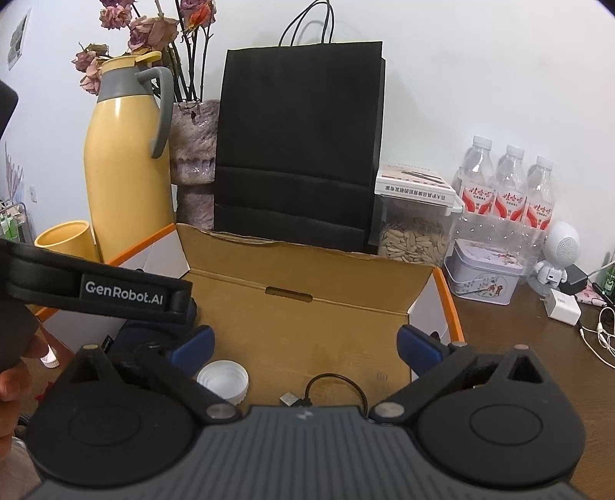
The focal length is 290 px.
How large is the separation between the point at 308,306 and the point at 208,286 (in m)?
0.129

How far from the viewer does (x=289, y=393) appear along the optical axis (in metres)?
0.218

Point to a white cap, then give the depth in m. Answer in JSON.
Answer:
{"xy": [223, 379], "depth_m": 0.204}

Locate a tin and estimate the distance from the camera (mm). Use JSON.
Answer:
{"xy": [484, 273], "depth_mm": 341}

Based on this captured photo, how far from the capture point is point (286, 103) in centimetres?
36.6

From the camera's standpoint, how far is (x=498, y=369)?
0.066 meters

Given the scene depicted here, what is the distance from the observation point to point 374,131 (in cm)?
33.3

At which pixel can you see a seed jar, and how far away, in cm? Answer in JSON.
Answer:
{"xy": [415, 235], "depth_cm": 37.1}

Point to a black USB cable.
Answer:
(307, 401)

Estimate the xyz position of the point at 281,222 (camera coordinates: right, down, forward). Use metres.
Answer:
(-0.038, -0.054, 0.434)

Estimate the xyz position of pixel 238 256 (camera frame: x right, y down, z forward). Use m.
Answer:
(-0.083, -0.002, 0.343)

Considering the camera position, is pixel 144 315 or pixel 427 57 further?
pixel 427 57

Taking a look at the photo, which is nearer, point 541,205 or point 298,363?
point 298,363

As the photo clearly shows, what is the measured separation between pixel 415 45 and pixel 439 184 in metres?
0.261

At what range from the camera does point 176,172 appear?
437mm

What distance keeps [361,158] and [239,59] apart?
25.0 centimetres

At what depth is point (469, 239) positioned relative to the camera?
40.6 centimetres

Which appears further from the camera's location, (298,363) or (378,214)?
(378,214)

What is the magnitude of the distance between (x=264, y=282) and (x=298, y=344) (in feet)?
0.340

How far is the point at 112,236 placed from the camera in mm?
339

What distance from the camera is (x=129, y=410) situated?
1.88 inches
